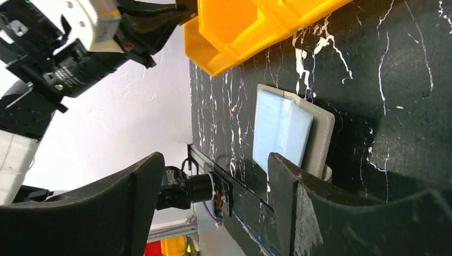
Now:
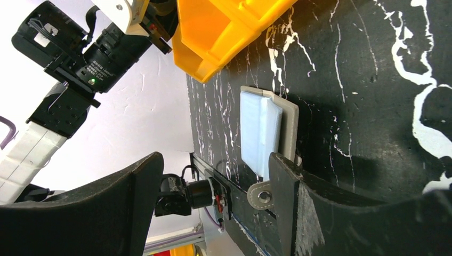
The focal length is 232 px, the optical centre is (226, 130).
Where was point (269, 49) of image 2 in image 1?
[296, 50]
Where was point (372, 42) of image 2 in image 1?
[429, 57]
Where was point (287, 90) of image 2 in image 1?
[314, 95]
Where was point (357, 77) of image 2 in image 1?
[405, 91]
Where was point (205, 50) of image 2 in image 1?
[224, 44]
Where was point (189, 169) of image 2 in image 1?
[186, 160]
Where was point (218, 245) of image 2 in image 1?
[213, 238]
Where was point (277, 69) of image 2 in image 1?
[304, 71]
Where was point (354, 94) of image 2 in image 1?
[398, 108]
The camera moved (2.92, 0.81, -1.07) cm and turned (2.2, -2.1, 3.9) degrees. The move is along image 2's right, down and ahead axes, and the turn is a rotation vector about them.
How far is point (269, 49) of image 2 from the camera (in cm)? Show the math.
Match in image 1: (296, 50)
Lens distortion: small
With the camera's turn undone = (296, 50) rotated by (-2.2, 2.1, -3.9) degrees = (299, 54)
Shift in x = 299 - 269 = 30 px
Pixels from centre = 299 - 226 = 73 px
Depth = (focal length * move right - pixels from centre * move ahead) / shift = (232 * 2.92 - 73 * (-1.07)) / 30 = (677.44 - (-78.11)) / 30 = 755.55 / 30 = 25.2 cm
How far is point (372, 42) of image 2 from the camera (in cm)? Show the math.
Match in image 1: (429, 57)
Lens distortion: small
With the camera's turn undone = (429, 57) rotated by (-2.2, 2.1, -3.9) degrees = (436, 50)
Shift in x = 436 - 372 = 64 px
Pixels from centre = 436 - 226 = 210 px
Depth = (focal length * move right - pixels from centre * move ahead) / shift = (232 * 2.92 - 210 * (-1.07)) / 64 = (677.44 - (-224.7)) / 64 = 902.14 / 64 = 14.1 cm
